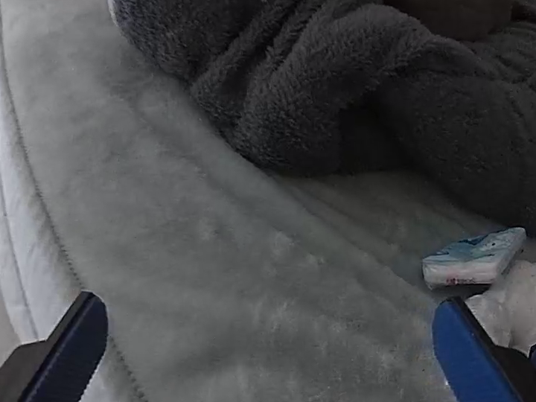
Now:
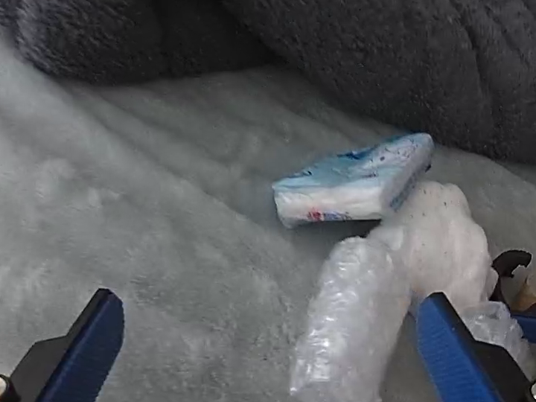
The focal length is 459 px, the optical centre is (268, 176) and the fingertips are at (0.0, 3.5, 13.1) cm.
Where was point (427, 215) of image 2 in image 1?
[521, 282]
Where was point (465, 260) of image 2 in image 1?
out of view
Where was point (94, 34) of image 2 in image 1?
[306, 142]
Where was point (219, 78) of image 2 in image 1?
[370, 176]
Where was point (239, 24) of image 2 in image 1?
[393, 139]
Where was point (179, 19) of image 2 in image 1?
[353, 132]
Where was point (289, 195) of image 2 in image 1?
[435, 266]
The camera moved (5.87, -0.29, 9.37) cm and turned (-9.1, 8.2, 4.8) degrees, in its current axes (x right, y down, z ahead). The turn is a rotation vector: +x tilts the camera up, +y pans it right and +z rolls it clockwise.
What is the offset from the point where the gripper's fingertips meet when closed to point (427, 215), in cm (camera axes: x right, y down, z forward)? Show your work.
Match in image 1: (521, 282)
Lens distortion: too large to triangulate
Estimated depth ≈ 18.5 cm
Right of the camera ≈ 6.7 cm
Down from the camera ≈ 1.7 cm
From the fingertips = (right, down, depth) − fingertips = (6.7, 1.7, 18.5) − (0.0, 3.5, 13.1) = (6.7, -1.8, 5.4) cm
Between the fingers? no
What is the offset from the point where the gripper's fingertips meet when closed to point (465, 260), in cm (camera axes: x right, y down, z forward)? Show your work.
Match in image 1: out of view, so can't triangulate
Estimated depth ≈ 17.5 cm
Right of the camera ≈ 8.1 cm
Down from the camera ≈ 3.5 cm
From the fingertips = (right, down, depth) − fingertips = (8.1, 3.5, 17.5) − (0.0, 3.5, 13.1) = (8.1, 0.0, 4.4) cm
Between the fingers? no
